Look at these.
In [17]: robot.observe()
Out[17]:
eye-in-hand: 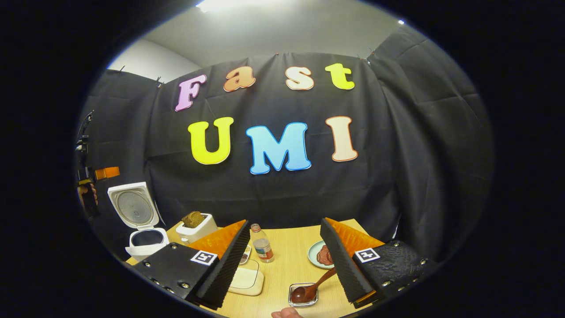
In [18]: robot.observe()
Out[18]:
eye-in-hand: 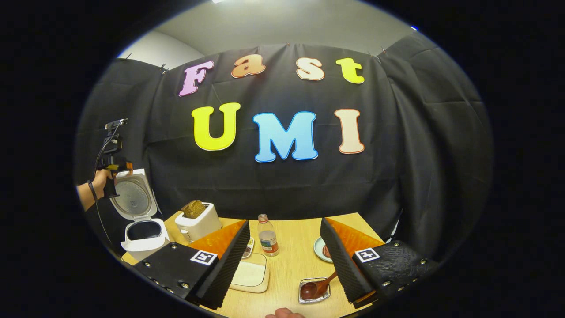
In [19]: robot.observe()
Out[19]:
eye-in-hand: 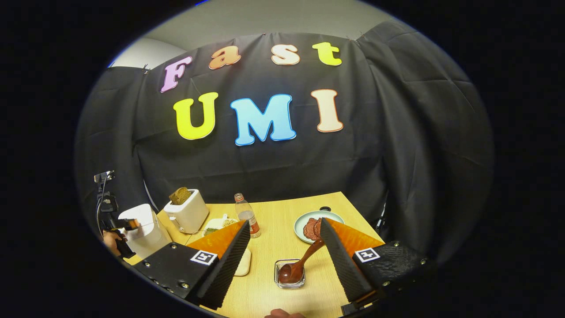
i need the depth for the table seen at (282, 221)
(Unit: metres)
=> 0.581 metres
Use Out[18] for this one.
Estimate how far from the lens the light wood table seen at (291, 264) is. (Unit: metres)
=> 0.383 metres
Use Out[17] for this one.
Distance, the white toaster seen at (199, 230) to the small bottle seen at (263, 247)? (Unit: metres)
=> 0.288 metres
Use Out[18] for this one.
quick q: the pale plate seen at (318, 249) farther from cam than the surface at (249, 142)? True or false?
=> False
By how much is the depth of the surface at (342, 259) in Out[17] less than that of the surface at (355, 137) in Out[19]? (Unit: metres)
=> 0.729 metres
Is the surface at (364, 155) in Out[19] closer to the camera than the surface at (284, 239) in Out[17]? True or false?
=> False
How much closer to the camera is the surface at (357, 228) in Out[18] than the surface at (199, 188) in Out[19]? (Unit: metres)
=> 0.270 metres
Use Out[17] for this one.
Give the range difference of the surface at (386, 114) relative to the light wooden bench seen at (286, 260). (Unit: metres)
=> 0.299 metres
